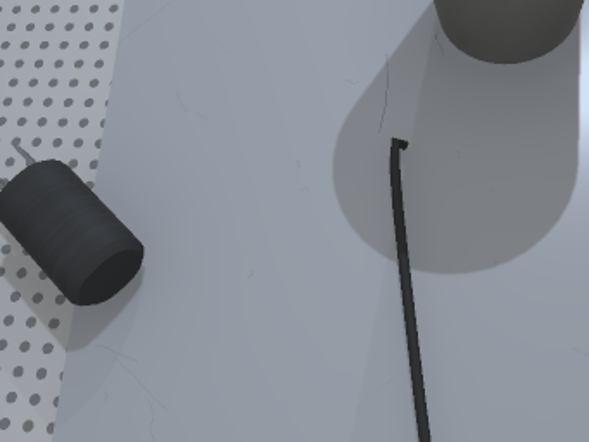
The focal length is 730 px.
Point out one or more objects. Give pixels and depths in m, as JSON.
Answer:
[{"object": "charger", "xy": [68, 230], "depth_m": 0.238}]

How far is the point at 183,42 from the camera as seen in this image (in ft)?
0.94

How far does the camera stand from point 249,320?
23.6 centimetres

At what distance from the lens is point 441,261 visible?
8.93 inches

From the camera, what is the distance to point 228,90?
27.3 centimetres

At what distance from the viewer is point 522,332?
0.21 m

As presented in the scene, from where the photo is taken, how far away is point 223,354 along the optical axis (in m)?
0.23
